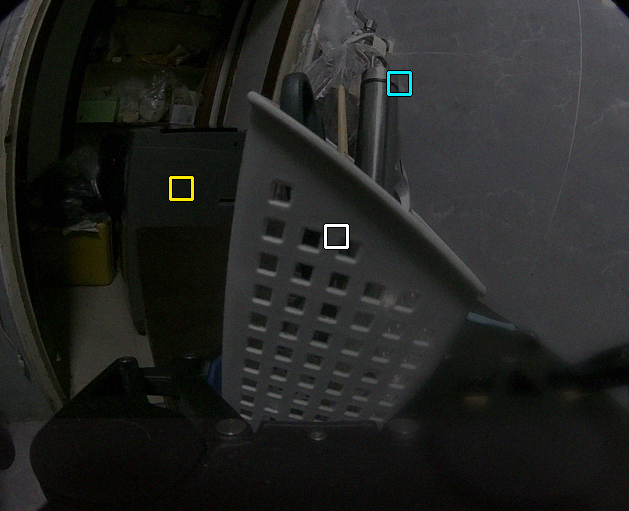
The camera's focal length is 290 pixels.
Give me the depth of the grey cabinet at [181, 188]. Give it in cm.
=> About 96.1cm.
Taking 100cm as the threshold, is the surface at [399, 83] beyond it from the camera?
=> Nope.
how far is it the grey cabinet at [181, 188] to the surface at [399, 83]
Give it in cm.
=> About 82.2cm.
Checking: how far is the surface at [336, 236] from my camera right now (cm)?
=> About 7.5cm.
